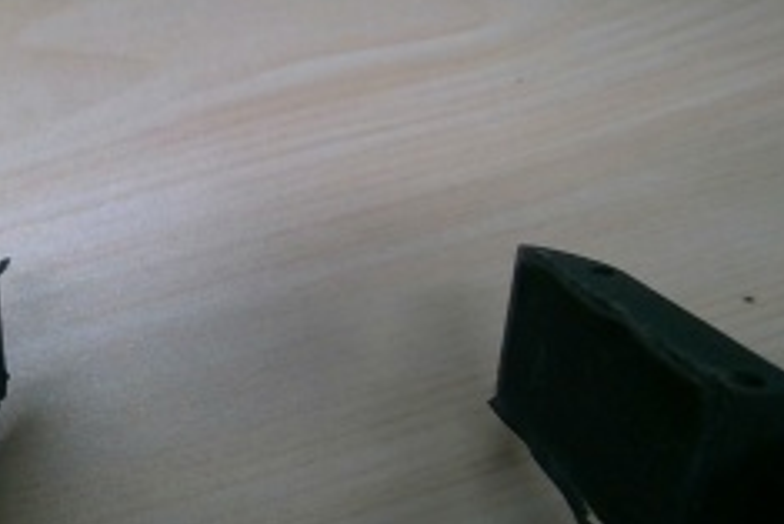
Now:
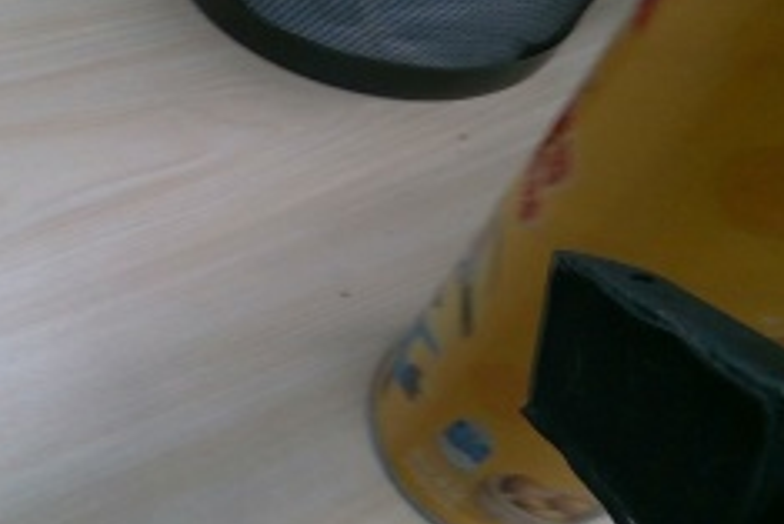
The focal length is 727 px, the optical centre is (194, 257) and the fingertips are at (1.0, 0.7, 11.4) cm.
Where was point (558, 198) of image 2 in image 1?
out of view
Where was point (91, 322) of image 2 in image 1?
[285, 297]
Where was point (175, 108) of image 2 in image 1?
out of view
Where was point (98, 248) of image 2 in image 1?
[302, 166]
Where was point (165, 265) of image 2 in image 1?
[418, 207]
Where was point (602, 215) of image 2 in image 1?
out of view
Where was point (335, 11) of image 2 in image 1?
out of view
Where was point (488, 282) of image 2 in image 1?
out of view
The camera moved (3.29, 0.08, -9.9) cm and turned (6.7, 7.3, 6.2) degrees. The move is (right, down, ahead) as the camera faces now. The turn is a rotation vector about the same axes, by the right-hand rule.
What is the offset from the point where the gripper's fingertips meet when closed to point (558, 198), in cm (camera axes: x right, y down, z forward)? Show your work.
Match in image 1: out of view, so can't triangulate
Depth by eye: about 12.6 cm
Right of the camera = (x - centre x) * depth / focal length = (558 - 194) * 12.6 / 727 = 6.3 cm
Down from the camera = (y - centre y) * depth / focal length = (198 - 257) * 12.6 / 727 = -1.0 cm
From the fingertips = (right, down, depth) - fingertips = (6.3, -1.0, 12.6) - (1.0, 0.7, 11.4) = (5.3, -1.7, 1.2) cm
If I closed now, would that point be between the fingertips? no
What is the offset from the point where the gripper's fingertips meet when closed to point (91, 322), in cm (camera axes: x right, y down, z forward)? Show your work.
Match in image 1: (285, 297)
Lens distortion: small
With the camera's turn undone = (285, 297) rotated by (-6.7, -7.3, -6.2) degrees = (201, 377)
Shift in x = 201 - 91 = 110 px
Pixels from centre = 201 - 194 = 7 px
Depth = (focal length * move right - pixels from centre * move ahead) / shift = (727 * 3.29 - 7 * (-9.9)) / 110 = (2391.83 - (-69.3)) / 110 = 2461.13 / 110 = 22.4 cm
Right of the camera = (x - centre x) * depth / focal length = (91 - 194) * 22.4 / 727 = -3.2 cm
Down from the camera = (y - centre y) * depth / focal length = (322 - 257) * 22.4 / 727 = 2.0 cm
From the fingertips = (right, down, depth) - fingertips = (-3.2, 2.0, 22.4) - (1.0, 0.7, 11.4) = (-4.2, 1.3, 11.0) cm
If I closed now, would that point be between the fingertips? no
